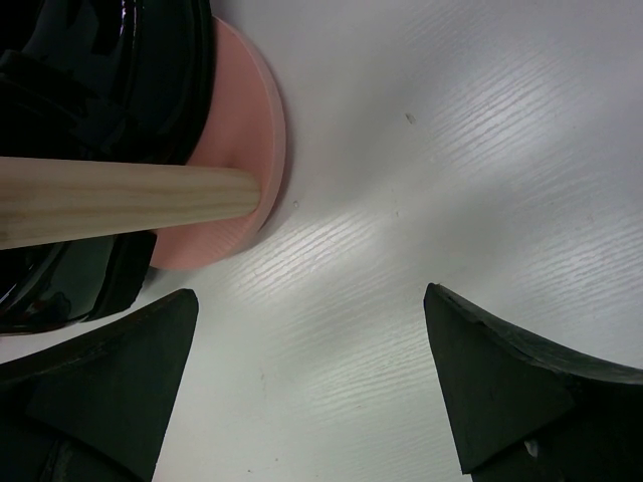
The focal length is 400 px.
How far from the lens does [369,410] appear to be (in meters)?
0.27

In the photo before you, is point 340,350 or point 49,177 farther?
point 340,350

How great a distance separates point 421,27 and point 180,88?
0.471 feet

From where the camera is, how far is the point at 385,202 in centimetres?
24.5

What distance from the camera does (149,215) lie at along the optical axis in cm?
16.9

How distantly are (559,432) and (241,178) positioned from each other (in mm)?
198

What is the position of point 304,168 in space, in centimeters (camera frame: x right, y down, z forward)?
(-1.2, -5.0, 26.2)

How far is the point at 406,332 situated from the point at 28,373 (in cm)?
21.0

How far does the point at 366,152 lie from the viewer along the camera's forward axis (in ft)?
0.81

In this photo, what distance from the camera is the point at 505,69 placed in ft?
0.69

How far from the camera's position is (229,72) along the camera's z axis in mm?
245

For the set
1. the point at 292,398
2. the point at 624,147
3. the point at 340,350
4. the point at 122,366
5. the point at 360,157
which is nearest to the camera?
the point at 122,366

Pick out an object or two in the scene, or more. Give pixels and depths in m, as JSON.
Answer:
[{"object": "wooden shelf post", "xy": [101, 201], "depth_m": 0.148}, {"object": "black loafer", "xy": [101, 60], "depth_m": 0.200}]

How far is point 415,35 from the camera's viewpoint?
22.6cm

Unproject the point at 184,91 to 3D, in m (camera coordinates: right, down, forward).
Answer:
(-0.083, -0.090, 0.235)

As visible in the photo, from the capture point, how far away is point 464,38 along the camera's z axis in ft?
0.71

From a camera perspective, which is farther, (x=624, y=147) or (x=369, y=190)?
(x=369, y=190)

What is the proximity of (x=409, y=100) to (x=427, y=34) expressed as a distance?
3.7 centimetres
